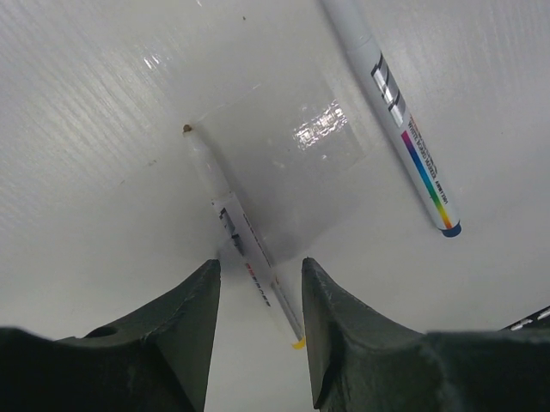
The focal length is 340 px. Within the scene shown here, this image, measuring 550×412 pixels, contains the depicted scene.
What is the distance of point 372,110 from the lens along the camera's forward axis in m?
0.128

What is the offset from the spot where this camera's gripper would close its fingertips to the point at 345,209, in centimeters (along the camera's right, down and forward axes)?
(3.8, -2.4, 0.1)

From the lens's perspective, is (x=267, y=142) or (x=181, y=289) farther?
(x=267, y=142)

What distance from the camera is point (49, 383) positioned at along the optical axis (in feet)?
0.122

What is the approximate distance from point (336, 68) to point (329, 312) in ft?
0.273

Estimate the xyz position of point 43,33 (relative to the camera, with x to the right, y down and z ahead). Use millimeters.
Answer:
(-71, -53, 100)

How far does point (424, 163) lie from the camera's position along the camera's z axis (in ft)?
0.438

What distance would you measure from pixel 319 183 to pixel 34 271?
0.126 m

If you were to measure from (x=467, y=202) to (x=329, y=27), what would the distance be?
10.4 cm

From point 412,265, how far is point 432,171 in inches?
2.32

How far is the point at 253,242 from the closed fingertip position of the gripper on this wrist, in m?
0.011

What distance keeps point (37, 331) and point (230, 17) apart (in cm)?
16.4

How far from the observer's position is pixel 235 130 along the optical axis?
12.4cm

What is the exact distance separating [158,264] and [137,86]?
0.076m

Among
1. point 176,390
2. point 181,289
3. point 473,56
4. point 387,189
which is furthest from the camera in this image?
point 387,189

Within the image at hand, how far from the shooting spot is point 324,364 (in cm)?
8.0

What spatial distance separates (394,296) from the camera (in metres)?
0.184

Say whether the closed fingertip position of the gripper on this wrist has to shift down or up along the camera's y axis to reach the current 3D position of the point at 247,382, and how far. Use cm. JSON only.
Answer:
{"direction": "down", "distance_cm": 8.1}

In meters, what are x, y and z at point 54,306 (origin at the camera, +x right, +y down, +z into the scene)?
(-0.103, 0.045, 0.151)

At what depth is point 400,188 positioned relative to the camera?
14.8 cm

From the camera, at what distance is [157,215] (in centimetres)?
13.6

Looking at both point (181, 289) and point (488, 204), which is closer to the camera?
point (181, 289)

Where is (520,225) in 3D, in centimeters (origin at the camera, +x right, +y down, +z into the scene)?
(12.5, 0.8, 17.1)

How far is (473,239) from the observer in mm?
171

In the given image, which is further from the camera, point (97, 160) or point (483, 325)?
point (483, 325)

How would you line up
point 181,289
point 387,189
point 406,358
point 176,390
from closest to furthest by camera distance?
point 406,358 → point 176,390 → point 181,289 → point 387,189

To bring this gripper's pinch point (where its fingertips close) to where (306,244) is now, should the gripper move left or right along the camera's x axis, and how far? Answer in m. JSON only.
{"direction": "right", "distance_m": 0.021}
